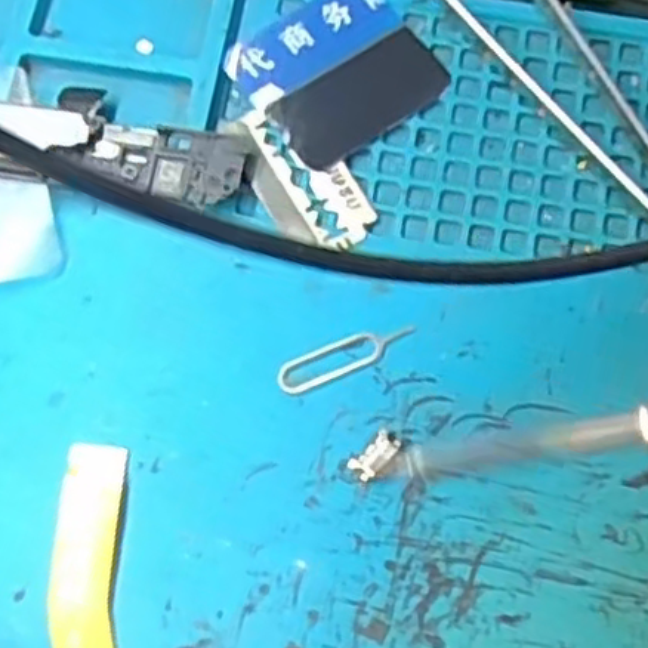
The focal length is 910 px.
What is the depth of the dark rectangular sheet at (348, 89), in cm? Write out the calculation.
Opposite edges: (288, 146), (435, 55)
Actual size ≈ 4.2 cm
Size in the image = √((435 − 288)² + (146 − 55)²) = 173 px
Depth = focal length × actual size ÷ size in the image = 910 × 4.2 ÷ 173 = 22.1 cm
